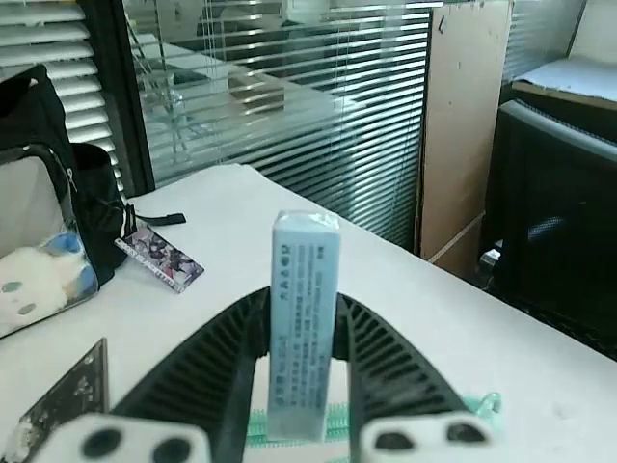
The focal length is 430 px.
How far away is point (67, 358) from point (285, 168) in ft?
2.236

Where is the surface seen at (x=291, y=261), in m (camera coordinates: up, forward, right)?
(-0.008, 0.114, -0.007)

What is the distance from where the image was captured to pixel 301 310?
0.388 ft

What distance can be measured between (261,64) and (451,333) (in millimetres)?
661

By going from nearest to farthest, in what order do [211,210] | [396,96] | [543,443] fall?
[543,443] → [211,210] → [396,96]

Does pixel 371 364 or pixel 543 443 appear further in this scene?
pixel 543 443

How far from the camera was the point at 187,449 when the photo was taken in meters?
0.069

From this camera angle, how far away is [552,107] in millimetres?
1544

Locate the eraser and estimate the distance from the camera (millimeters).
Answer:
(304, 327), 121 millimeters

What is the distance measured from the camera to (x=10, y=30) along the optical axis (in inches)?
22.63

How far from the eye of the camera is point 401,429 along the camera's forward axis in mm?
76

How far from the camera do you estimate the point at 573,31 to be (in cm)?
194.3

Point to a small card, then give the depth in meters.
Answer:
(158, 252), 0.571 meters

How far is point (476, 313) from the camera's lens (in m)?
0.509

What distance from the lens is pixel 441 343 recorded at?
46.9 centimetres

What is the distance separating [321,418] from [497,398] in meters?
0.337

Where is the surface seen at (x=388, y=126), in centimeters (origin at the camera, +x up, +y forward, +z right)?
(30.9, 128.1, 21.2)

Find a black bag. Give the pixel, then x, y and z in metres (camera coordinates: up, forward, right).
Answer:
(58, 173), at (0.062, 0.461, -0.273)

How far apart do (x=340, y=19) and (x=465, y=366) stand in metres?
0.835

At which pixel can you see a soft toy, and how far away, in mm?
(39, 274), 468 mm

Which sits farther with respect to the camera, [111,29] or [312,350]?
[111,29]
